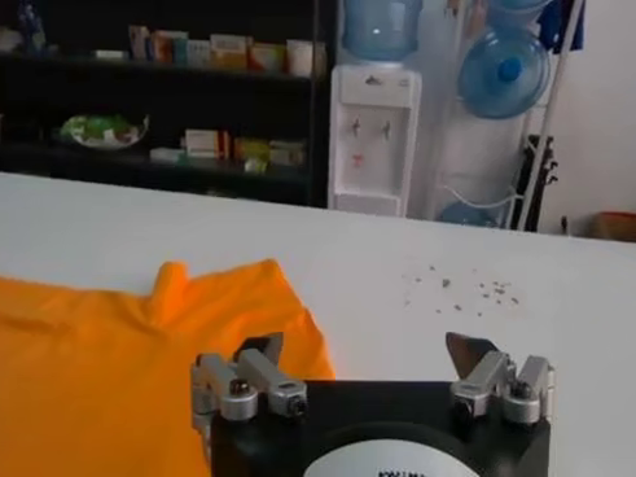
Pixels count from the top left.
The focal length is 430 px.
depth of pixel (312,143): 1.60 meters
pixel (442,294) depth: 0.44 meters
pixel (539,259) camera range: 0.50 meters
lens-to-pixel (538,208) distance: 1.67 meters
